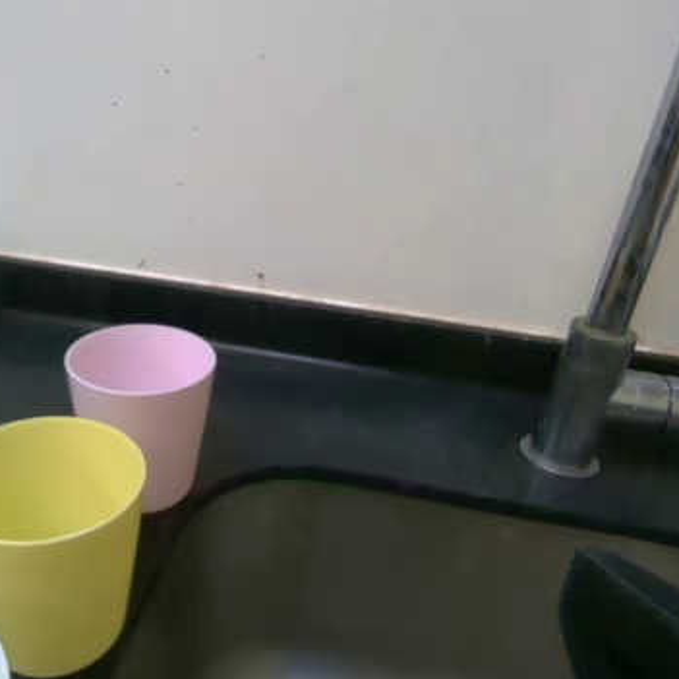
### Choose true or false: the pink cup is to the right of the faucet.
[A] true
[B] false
B

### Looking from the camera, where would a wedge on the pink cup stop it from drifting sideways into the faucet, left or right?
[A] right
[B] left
A

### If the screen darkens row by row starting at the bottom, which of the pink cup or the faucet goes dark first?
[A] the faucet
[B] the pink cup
B

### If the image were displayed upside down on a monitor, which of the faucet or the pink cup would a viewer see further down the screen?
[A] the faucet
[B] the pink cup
A

